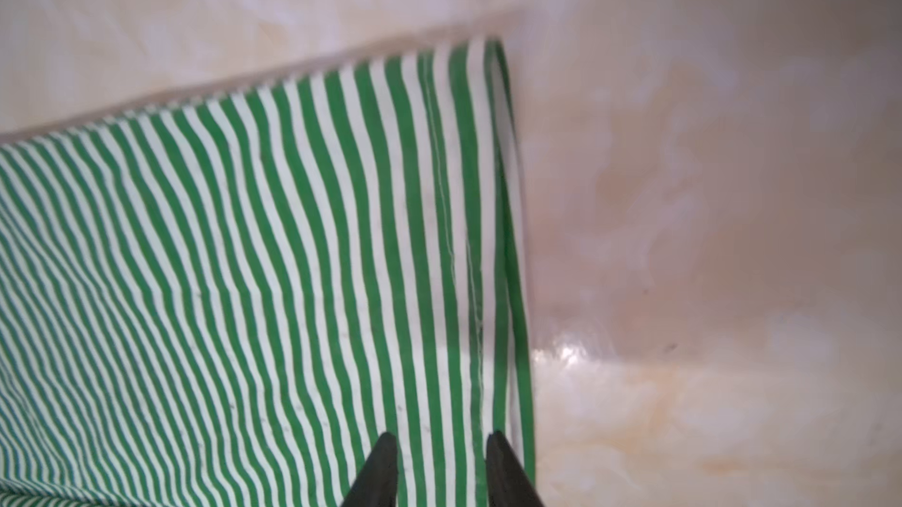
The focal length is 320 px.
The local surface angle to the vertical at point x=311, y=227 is 89°.
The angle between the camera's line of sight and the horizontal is 71°.
